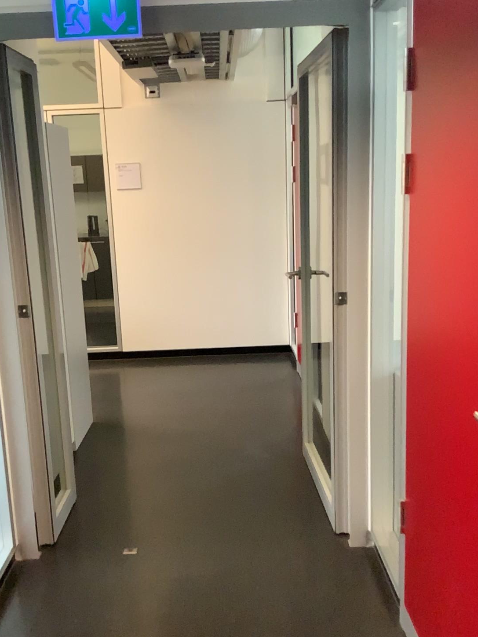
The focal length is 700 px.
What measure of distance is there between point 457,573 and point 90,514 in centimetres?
200

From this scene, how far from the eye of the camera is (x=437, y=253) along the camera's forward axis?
6.19 ft

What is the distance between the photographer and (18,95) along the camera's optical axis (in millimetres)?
2740

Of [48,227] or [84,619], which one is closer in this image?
[84,619]

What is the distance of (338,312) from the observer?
3479 mm

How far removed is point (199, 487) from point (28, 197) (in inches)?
66.9

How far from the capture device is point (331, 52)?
2705mm

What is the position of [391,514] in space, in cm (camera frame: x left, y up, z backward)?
(-60, -77, -276)

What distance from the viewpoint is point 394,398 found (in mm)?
2641

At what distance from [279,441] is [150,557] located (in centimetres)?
142

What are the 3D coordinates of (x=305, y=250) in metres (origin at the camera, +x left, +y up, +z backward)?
(-0.40, 0.41, -4.20)

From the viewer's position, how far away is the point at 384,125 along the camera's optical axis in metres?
2.55

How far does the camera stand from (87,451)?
4068mm

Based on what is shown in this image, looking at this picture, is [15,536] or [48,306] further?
[48,306]

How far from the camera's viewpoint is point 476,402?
1678 mm

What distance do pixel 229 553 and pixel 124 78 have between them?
325cm

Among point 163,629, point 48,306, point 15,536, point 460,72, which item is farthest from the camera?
point 48,306

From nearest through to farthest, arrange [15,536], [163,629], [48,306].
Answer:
1. [163,629]
2. [15,536]
3. [48,306]

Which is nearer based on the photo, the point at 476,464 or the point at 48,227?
the point at 476,464

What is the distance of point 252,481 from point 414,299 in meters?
1.82

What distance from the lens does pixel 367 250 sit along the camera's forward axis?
2738 millimetres

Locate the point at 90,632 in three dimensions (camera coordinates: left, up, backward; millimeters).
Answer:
(528, -1122, -2457)

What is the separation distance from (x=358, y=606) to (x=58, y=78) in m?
3.54
